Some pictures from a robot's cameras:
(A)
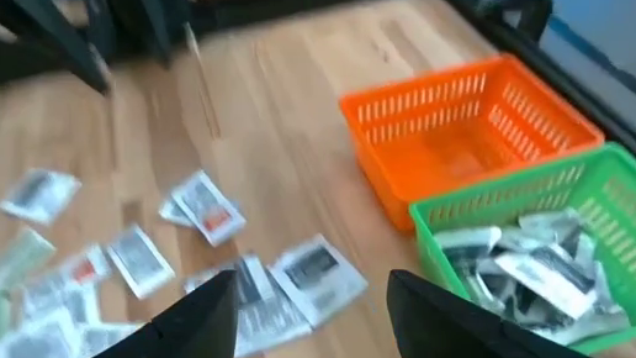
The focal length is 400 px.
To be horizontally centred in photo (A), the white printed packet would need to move right.
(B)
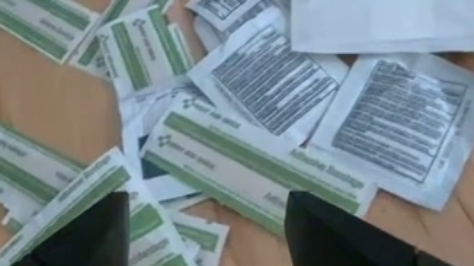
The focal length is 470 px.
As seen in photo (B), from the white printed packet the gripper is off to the left.
